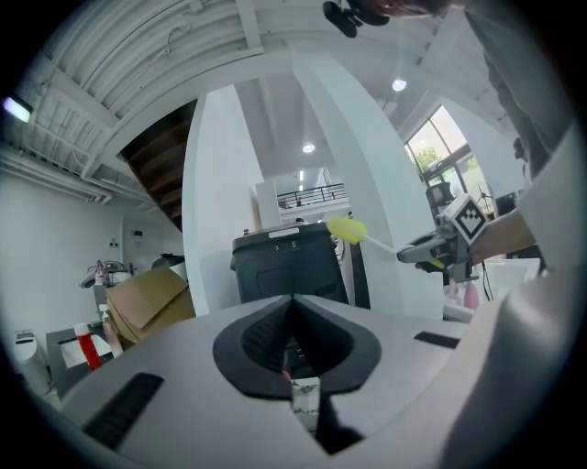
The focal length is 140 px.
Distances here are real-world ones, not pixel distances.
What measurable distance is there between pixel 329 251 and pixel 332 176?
618.5cm

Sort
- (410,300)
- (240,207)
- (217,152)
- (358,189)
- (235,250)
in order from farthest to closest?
(240,207), (217,152), (235,250), (358,189), (410,300)

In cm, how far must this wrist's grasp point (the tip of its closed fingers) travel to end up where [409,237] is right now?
42.4

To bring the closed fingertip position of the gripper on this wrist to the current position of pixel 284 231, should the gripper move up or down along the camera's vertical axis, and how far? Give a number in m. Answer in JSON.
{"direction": "up", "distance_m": 0.052}

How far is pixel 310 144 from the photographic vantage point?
4.703 meters

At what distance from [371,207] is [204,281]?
78.9 centimetres

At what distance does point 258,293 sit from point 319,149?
5.809 m

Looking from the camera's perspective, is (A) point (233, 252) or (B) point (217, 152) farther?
(B) point (217, 152)

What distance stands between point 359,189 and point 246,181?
161.8cm

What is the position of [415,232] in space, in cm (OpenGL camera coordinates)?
(39.1, -0.4, -34.4)

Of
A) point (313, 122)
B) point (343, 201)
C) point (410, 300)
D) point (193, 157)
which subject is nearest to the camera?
point (410, 300)

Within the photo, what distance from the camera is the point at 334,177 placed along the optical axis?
604.5cm

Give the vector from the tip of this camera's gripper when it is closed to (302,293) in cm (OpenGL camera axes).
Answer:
(4.4, -23.2, -48.3)

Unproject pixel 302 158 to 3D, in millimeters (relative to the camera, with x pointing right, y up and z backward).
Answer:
(458, 2916, -5179)

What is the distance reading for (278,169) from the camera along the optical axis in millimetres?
5283

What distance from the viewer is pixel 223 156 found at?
1092 millimetres

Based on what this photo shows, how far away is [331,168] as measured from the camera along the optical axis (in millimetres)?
5671

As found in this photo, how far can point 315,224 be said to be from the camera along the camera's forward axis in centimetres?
60.7

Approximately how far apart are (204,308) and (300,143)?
17.941 ft

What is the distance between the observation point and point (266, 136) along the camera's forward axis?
4.066 metres

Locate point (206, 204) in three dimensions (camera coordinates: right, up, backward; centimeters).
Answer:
(-50.6, 15.9, -74.9)

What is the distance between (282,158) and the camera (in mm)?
4982

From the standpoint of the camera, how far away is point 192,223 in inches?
24.44

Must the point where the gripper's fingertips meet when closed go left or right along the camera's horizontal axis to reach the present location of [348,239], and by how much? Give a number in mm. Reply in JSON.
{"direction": "right", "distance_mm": 121}

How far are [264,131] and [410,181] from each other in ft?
15.870

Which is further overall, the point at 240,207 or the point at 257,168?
the point at 257,168

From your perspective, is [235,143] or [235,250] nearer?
[235,250]
